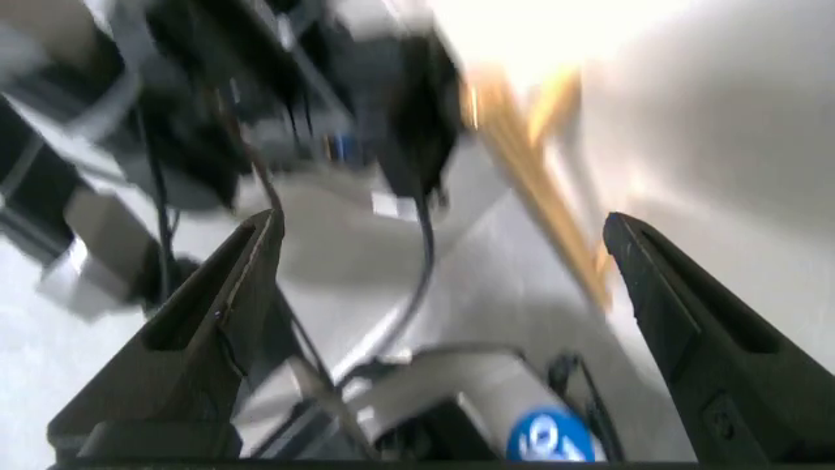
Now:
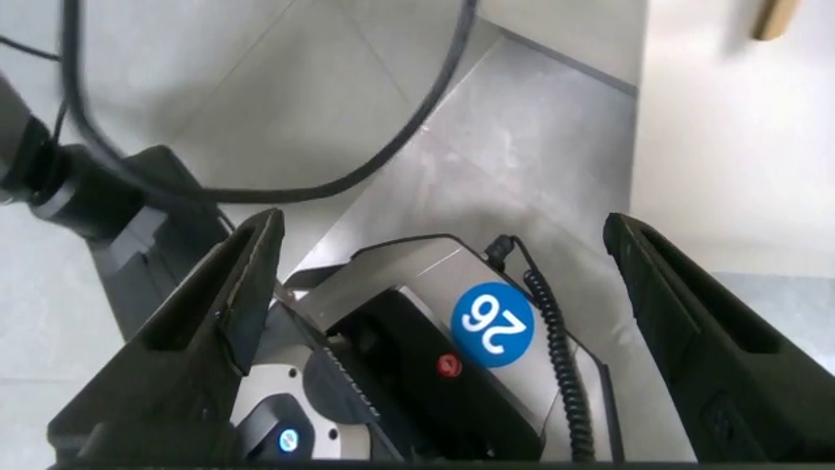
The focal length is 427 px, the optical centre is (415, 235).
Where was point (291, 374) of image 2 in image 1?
out of view
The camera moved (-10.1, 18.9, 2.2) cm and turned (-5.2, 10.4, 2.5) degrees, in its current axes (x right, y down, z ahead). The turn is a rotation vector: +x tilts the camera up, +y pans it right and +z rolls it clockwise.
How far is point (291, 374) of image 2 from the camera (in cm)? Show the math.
Match in image 1: out of view, so can't triangulate
Estimated depth: about 33.4 cm
